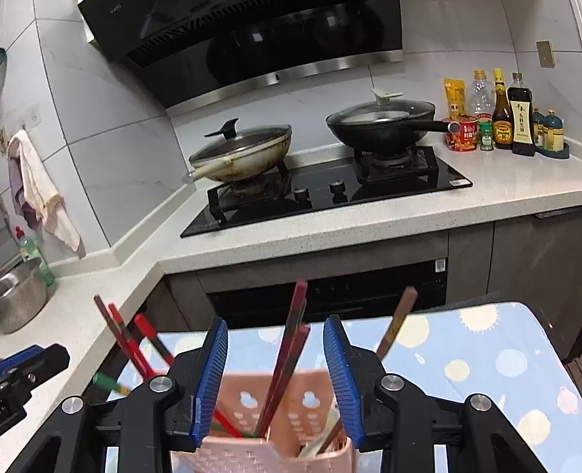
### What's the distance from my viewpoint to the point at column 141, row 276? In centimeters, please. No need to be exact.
64 centimeters

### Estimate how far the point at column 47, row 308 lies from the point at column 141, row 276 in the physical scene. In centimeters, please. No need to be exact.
32 centimeters

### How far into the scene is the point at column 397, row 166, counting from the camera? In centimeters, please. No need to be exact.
81 centimeters

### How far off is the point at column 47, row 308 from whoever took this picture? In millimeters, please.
607 millimeters

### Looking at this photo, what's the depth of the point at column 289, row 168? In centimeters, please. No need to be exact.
114 centimeters

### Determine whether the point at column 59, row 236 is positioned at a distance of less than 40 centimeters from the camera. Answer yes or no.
No

